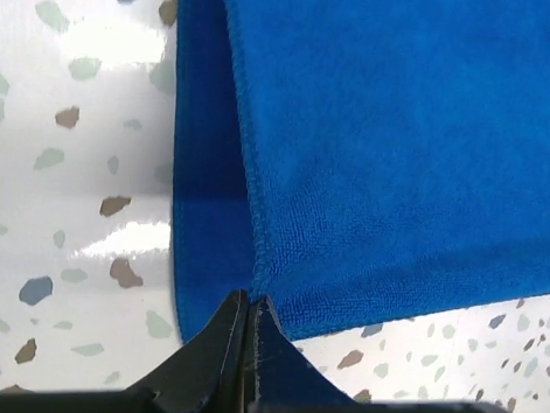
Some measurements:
How far does the camera sit from point x=349, y=95? Reply in plain English.
Answer:
It's about 22.8 cm away.
Point x=433, y=239 and point x=538, y=284: distance? Reply in plain English.
Answer:
About 6.3 cm apart.
What distance is point x=538, y=284 from the camera at? Reply in plain English.
Answer:
That's 22.3 cm.
How far from the camera would you say point x=433, y=239 is? Reply in plain English.
Answer:
Close to 21.1 cm.
Let me know the depth of point x=510, y=370. Reply in plain English.
Answer:
Somewhere near 40.3 cm.
Where along the depth axis is point x=313, y=344, counting from the camera? Reply in plain English.
Answer:
29.3 cm or so.
